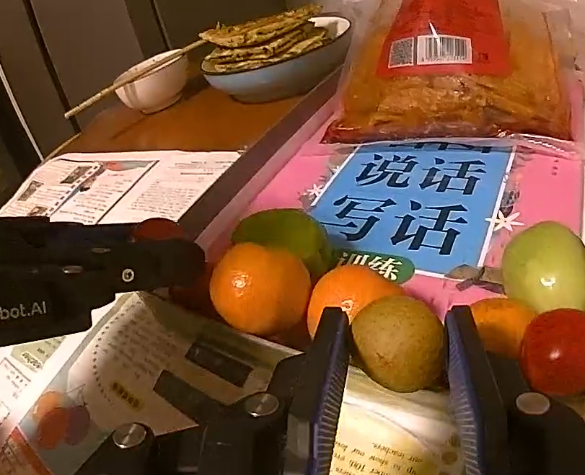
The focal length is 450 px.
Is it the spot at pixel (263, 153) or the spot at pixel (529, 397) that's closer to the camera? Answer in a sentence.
The spot at pixel (529, 397) is in front.
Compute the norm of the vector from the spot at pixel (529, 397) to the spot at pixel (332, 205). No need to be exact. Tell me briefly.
Around 21 cm.
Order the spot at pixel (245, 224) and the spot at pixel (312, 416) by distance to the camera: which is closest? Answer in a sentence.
The spot at pixel (312, 416) is the nearer one.
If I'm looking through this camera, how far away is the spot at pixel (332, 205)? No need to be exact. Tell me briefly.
Estimated at 28 cm.
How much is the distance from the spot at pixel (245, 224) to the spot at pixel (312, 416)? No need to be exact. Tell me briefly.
Best guess: 15 cm.
